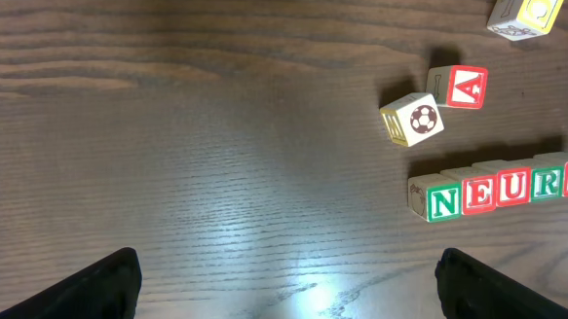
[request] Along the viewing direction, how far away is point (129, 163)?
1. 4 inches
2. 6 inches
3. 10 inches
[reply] 3
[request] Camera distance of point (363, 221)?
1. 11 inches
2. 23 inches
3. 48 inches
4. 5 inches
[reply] 1
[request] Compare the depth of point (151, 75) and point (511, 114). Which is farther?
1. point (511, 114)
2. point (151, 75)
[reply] 1
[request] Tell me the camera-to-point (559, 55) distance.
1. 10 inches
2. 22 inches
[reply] 1
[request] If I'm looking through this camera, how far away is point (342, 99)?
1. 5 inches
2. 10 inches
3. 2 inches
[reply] 2
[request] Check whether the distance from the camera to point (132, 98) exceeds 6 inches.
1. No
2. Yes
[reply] 2
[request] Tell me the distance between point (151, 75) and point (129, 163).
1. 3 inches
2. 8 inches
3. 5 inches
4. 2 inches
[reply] 1
